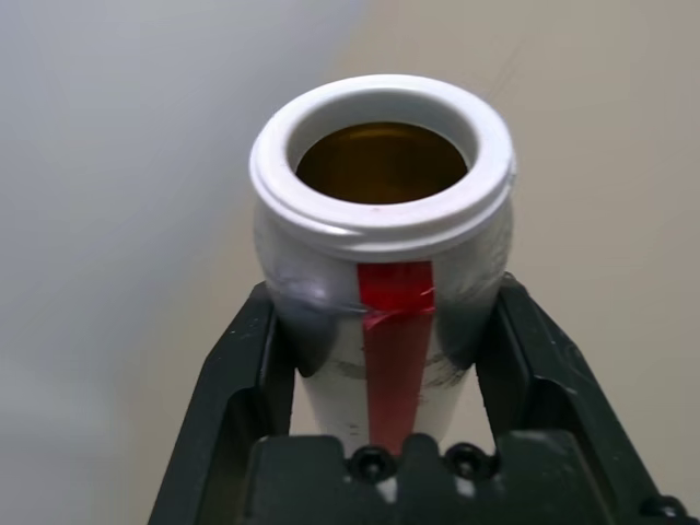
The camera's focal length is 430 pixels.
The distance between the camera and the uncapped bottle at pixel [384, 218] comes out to 0.066 meters.
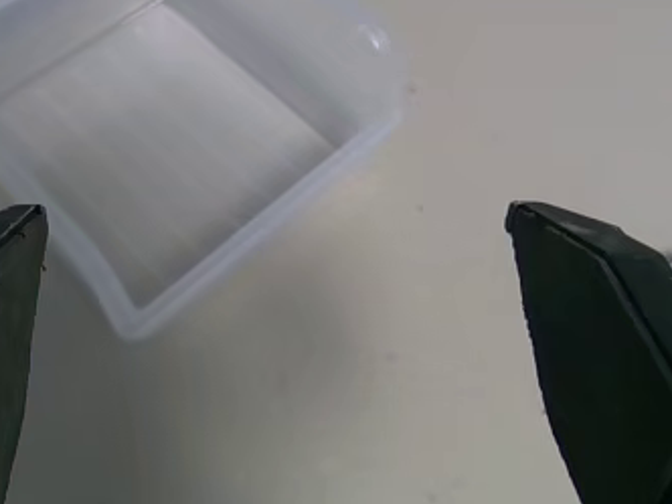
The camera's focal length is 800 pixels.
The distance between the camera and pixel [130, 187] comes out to 0.237 meters.
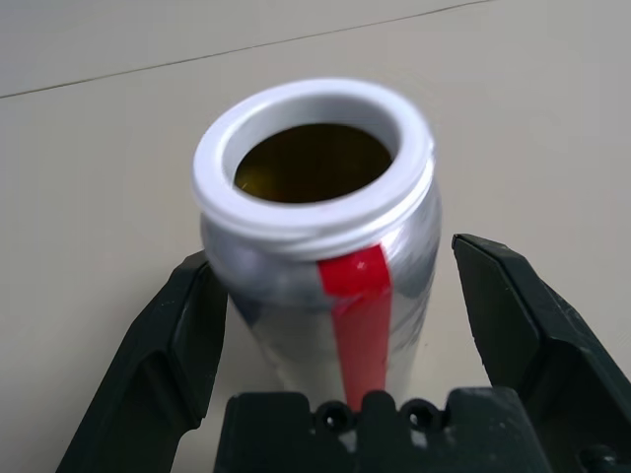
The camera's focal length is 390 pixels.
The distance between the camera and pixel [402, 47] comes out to 0.351 meters.
